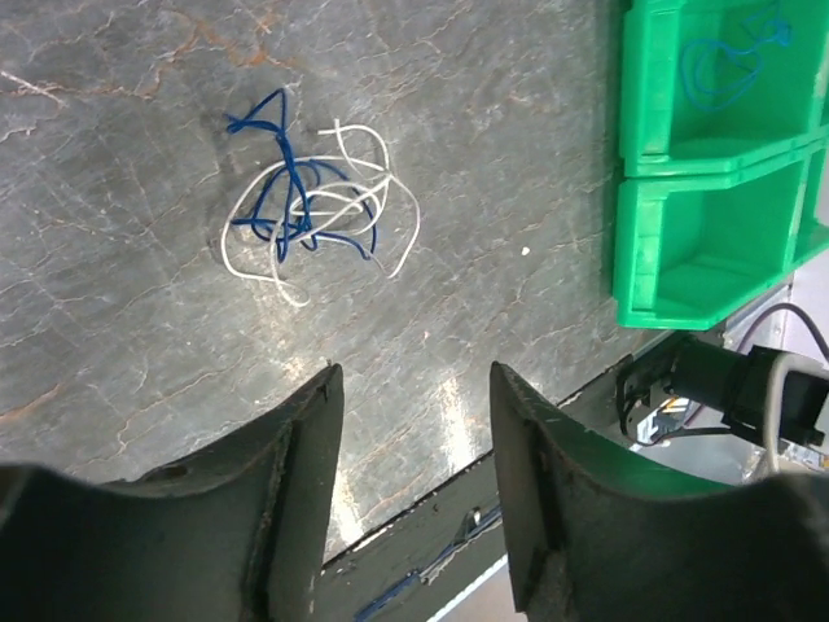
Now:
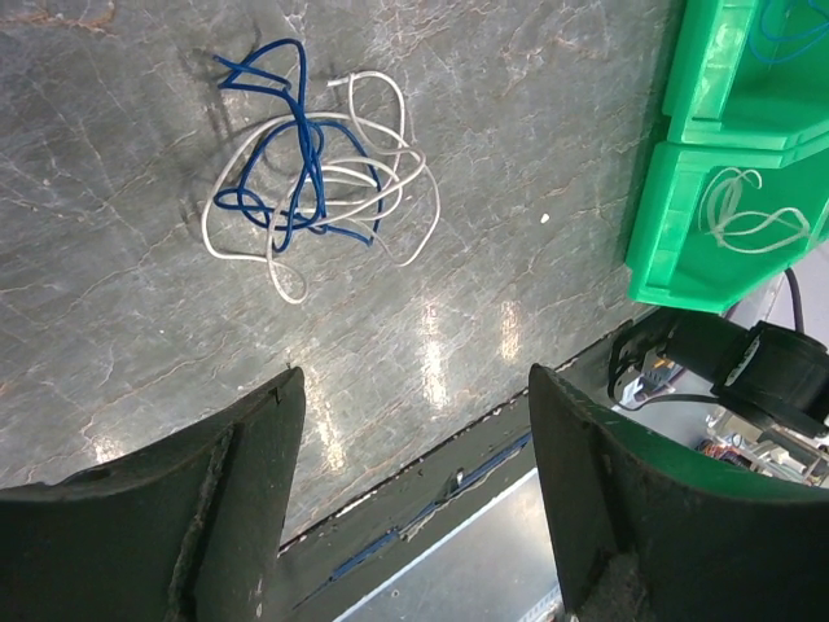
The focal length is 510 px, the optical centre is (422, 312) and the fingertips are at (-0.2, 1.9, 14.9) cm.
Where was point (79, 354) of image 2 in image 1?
[120, 360]
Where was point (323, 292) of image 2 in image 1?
[327, 312]
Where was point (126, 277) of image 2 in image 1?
[160, 292]
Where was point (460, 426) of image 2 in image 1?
[470, 459]
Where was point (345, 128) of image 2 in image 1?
[338, 170]
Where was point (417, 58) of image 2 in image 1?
[394, 114]
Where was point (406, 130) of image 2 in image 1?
[390, 171]
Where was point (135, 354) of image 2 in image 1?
[166, 363]
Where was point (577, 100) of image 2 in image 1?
[538, 146]
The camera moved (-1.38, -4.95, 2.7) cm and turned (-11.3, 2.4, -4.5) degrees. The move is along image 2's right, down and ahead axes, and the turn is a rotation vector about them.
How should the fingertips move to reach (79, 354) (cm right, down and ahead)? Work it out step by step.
Same point in image 1: (120, 360)
Lens distortion: small
Corrected for the turn = (120, 360) rotated by (11.3, -2.4, 4.5) degrees = (90, 234)
Parallax in y = 234 - 354 = -120 px
Pixels from centre = 234 - 312 = -78 px
Depth = (focal length * move down - pixels from centre * move ahead) / parallax = (510 * (-4.95) - (-78) * 2.7) / (-120) = (-2524.5 - (-210.6)) / (-120) = -2313.9 / (-120) = 19.3 cm
Right of the camera ≈ -13.2 cm
Down from the camera ≈ 1.6 cm
Offset = (right, down, depth) - fingertips = (-13.2, 1.6, 19.3) - (-0.2, 1.9, 14.9) = (-13.0, -0.3, 4.4) cm
Would closing now pinch that exact spot? no
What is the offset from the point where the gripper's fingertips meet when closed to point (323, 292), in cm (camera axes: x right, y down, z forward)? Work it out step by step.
Same point in image 1: (327, 312)
Lens distortion: small
Corrected for the turn = (327, 312) rotated by (11.3, -2.4, 4.5) degrees = (307, 201)
Parallax in y = 201 - 292 = -91 px
Pixels from centre = 201 - 312 = -111 px
Depth = (focal length * move down - pixels from centre * move ahead) / parallax = (510 * (-4.95) - (-111) * 2.7) / (-91) = (-2524.5 - (-299.7)) / (-91) = -2224.8 / (-91) = 24.4 cm
Right of the camera = (x - centre x) * depth / focal length = (323 - 422) * 24.4 / 510 = -4.7 cm
Down from the camera = (y - centre y) * depth / focal length = (292 - 312) * 24.4 / 510 = -1.0 cm
Offset = (right, down, depth) - fingertips = (-4.7, -1.0, 24.4) - (-0.2, 1.9, 14.9) = (-4.5, -2.9, 9.5) cm
Would closing now pinch that exact spot? no
